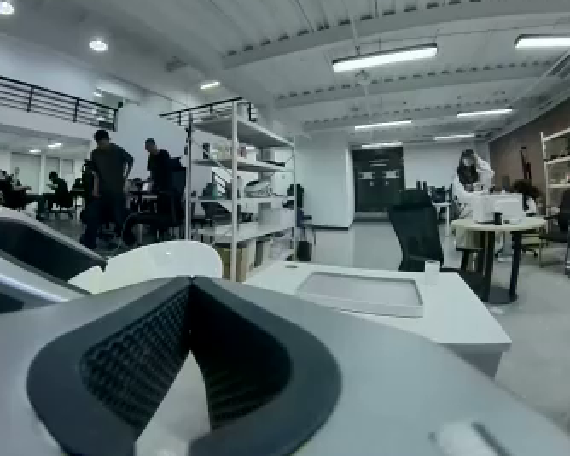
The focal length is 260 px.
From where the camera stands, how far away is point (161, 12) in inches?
61.83

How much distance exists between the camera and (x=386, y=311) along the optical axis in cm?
66.1

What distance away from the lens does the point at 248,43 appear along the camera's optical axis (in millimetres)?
2337

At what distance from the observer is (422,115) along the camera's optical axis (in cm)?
481.1

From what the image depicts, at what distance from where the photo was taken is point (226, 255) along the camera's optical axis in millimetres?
2232

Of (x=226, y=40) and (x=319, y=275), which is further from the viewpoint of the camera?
(x=226, y=40)

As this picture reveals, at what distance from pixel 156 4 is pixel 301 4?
1310 mm

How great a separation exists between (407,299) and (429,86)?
389.1 cm

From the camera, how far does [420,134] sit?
5085 mm

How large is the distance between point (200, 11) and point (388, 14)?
5.855 ft

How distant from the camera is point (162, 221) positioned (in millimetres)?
2279

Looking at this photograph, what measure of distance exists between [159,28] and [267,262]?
271.2 cm

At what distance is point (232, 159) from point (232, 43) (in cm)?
142.8

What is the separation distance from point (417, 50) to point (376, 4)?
1.909 ft

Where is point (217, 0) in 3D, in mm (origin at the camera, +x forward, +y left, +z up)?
(1573, 443, 1891)

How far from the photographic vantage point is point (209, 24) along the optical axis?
74.44 inches

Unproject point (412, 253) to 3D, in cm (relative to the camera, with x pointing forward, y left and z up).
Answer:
(193.5, -91.7, -20.6)

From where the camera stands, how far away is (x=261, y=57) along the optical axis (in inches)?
93.21

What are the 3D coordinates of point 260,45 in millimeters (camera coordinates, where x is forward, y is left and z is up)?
(2367, 159, 1967)
